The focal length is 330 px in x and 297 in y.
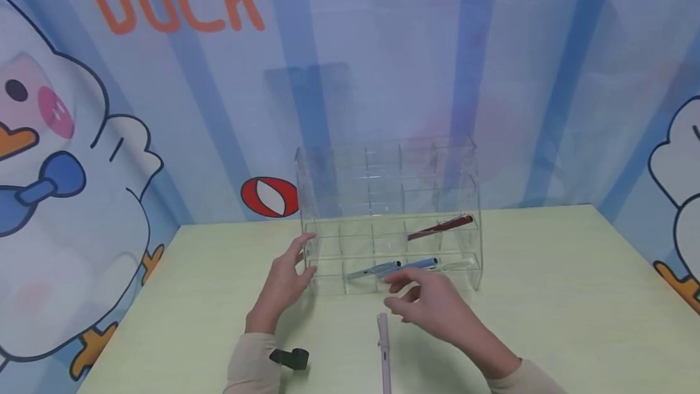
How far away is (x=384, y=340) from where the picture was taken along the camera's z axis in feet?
1.794

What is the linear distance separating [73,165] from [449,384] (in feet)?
2.186

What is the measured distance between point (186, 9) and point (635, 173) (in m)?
0.857

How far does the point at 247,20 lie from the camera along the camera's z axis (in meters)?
0.495

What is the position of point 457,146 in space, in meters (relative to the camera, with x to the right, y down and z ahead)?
(0.208, -0.108, 0.636)

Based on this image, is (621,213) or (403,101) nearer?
(403,101)

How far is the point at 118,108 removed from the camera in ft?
2.004

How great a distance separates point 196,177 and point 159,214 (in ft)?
0.402

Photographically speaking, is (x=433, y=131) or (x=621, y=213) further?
(x=621, y=213)

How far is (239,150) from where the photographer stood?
66.4 centimetres

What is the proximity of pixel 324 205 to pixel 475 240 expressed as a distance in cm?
32.9

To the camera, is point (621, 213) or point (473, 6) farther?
point (621, 213)

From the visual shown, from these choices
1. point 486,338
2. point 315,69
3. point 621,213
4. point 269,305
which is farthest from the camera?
point 621,213

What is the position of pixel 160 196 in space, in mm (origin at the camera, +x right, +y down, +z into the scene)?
(-427, -1, 735)

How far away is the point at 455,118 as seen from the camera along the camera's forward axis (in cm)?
62.2

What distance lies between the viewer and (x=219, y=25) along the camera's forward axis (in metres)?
0.499

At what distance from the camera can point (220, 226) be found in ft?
2.672

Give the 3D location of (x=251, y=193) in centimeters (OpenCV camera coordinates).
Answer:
(-22.6, -0.8, 75.3)

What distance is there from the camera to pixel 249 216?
81.0 centimetres

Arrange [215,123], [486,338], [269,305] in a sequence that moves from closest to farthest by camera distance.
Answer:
[486,338] < [269,305] < [215,123]

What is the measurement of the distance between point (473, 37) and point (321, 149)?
0.340 m

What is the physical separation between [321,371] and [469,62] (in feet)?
2.014

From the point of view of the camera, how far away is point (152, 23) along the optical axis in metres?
0.505
